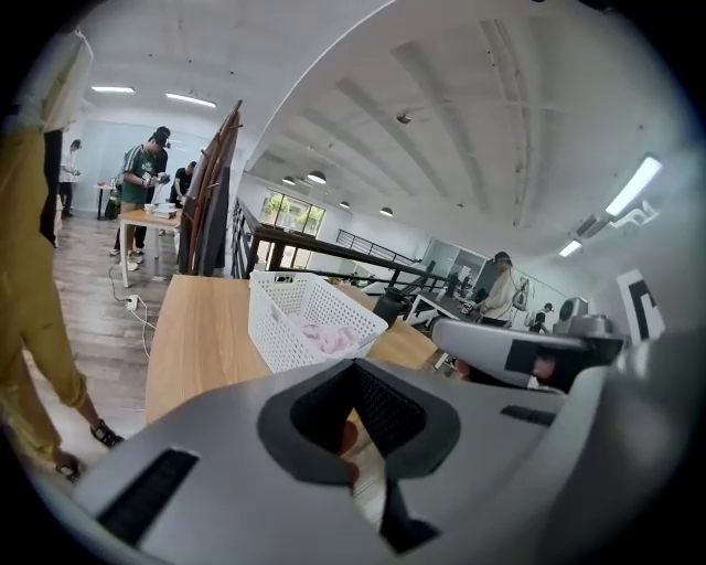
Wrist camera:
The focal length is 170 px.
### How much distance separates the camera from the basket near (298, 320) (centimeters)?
48 centimeters

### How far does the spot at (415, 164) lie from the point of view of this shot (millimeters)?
4061 millimeters

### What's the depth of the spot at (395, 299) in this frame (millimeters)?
816 millimeters

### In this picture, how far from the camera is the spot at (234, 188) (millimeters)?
4021 millimeters

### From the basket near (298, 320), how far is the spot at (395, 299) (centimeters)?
51 centimeters

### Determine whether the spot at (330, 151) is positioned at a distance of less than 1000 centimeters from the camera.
Yes

